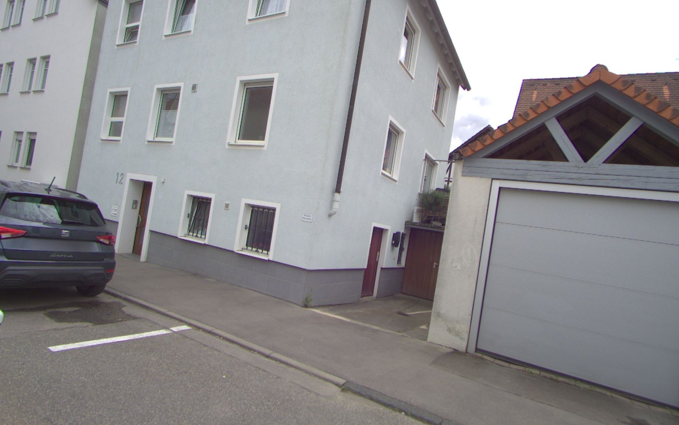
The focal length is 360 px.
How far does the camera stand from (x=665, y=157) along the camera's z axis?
5.13m

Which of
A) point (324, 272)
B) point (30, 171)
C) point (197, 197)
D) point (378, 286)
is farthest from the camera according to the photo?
point (30, 171)

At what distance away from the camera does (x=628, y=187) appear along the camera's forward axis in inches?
179

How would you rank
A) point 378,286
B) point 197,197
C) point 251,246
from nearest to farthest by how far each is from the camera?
point 251,246
point 197,197
point 378,286

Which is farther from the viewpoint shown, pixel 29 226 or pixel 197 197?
pixel 197 197

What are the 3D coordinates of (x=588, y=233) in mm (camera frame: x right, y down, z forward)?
(3363, 275, 4815)

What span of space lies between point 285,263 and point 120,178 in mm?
6236

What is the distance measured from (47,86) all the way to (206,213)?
376 inches

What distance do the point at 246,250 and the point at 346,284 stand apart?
2.31 meters

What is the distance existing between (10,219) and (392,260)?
8159 mm

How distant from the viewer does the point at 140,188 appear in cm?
1003

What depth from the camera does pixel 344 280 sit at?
7.95m

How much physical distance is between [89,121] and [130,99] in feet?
6.89

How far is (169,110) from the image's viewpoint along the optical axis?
402 inches

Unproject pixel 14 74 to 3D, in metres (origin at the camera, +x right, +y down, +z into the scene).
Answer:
(-12.98, -5.27, 14.36)

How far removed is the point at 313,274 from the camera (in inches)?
268

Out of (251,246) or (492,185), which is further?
(251,246)

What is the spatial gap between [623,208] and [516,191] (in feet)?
4.20

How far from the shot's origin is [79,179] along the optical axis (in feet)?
36.9

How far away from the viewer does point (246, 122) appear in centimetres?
838

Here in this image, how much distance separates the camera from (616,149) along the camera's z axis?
4.67 m

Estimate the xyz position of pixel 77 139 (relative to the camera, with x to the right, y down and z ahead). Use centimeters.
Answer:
(-853, -228, 1168)

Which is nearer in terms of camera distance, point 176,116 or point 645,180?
point 645,180
